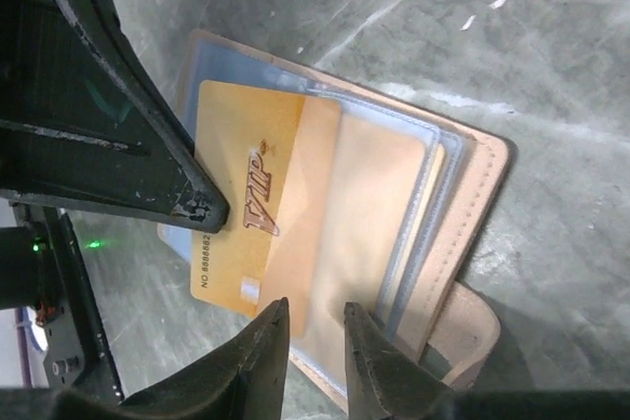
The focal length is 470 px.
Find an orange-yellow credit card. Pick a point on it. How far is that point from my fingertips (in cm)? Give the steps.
Where the fingertips would meet: at (315, 311), depth ≈ 14.9 cm
Orange-yellow credit card: at (250, 117), depth ≈ 16.7 cm
Ahead = object depth − fingertip depth = 16.7 − 14.9 = 1.8 cm
Right of the fingertips ≈ -2.4 cm
Down from the fingertips ≈ -6.7 cm
Total distance = √(ahead² + right² + down²) = √(1.8² + (-2.4)² + (-6.7)²) = 7.3 cm
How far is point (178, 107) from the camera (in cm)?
23.3
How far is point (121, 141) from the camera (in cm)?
16.1
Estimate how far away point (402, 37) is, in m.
0.142
